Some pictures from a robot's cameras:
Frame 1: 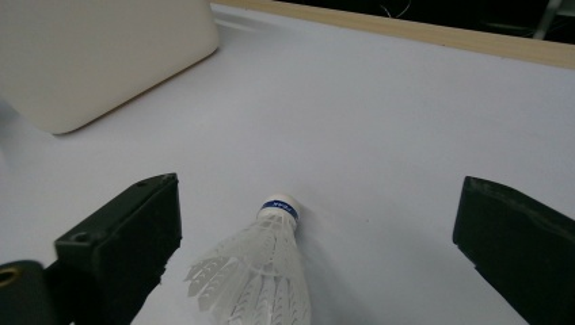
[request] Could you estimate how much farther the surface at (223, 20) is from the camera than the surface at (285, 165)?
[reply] 24.9 cm
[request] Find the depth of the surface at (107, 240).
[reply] 6.0 cm
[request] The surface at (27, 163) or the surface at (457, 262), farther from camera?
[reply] the surface at (27, 163)
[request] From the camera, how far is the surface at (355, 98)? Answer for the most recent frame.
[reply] 28.4 cm
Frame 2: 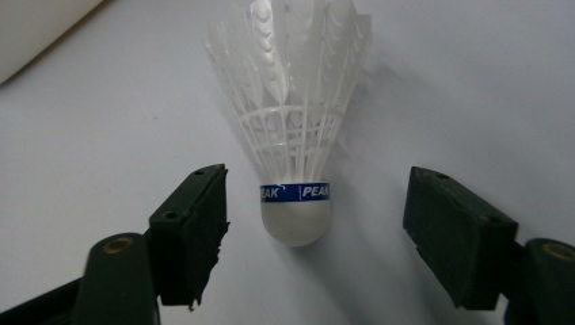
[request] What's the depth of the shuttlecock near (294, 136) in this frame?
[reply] 9.7 cm
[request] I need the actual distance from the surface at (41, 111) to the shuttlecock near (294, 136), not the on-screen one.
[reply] 20.4 cm
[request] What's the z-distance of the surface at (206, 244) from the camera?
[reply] 7.7 cm
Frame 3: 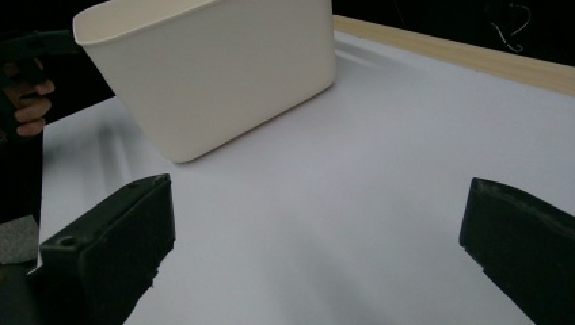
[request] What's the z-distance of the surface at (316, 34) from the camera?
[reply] 32.1 cm
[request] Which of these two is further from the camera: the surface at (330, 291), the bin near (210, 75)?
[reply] the bin near (210, 75)
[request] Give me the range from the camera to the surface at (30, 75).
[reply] 34.5 cm
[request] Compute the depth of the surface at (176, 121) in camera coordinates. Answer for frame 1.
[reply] 30.9 cm
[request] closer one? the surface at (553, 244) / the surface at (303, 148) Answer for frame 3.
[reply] the surface at (553, 244)
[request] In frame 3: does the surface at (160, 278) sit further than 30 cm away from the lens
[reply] no
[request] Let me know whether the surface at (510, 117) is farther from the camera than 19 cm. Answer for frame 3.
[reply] yes
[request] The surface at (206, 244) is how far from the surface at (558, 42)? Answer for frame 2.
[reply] 14.6 cm
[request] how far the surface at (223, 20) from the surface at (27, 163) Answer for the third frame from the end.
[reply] 34.0 cm
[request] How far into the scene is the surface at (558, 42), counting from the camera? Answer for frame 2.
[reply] 11.2 cm
